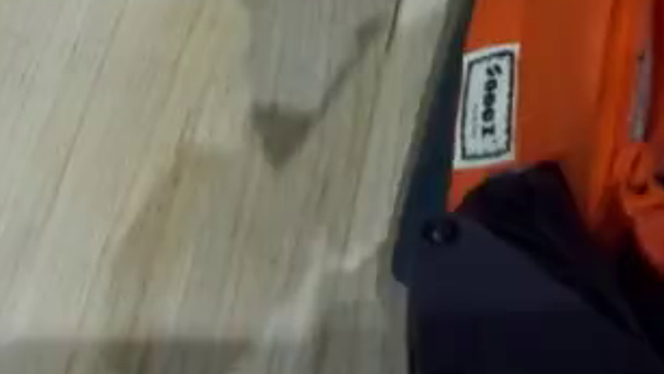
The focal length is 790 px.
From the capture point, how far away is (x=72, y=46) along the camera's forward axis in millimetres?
266

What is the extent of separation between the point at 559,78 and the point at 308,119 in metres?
0.103

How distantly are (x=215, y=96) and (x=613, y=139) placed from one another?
0.139 m

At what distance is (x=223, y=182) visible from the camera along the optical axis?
25.8 cm

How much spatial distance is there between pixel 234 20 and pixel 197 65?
21mm

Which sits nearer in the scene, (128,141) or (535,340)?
(535,340)

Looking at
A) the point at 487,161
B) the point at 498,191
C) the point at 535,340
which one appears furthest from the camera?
the point at 487,161

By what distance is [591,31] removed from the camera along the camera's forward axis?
0.592 ft

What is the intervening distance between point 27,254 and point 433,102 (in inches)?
5.41

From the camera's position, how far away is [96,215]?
0.251 metres

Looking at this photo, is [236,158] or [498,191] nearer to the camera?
[498,191]

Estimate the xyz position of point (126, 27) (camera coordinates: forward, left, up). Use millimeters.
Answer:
(270, 69, 55)

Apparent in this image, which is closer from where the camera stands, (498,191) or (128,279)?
(498,191)

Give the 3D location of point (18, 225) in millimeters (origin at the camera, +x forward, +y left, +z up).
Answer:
(247, 94, -11)

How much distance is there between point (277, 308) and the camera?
0.813 feet

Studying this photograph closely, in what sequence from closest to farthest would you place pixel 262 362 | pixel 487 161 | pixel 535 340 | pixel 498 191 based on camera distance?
pixel 535 340 < pixel 498 191 < pixel 487 161 < pixel 262 362

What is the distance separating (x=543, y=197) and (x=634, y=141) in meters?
0.027

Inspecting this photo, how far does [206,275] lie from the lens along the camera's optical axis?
0.815ft

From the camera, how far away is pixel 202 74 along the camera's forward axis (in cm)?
26.8

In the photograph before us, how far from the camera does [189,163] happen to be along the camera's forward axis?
25.8 centimetres

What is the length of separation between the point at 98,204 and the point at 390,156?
0.094m

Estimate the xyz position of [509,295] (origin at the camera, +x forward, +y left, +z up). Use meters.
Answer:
(0.144, -0.033, -0.020)

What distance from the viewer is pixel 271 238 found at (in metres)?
0.254
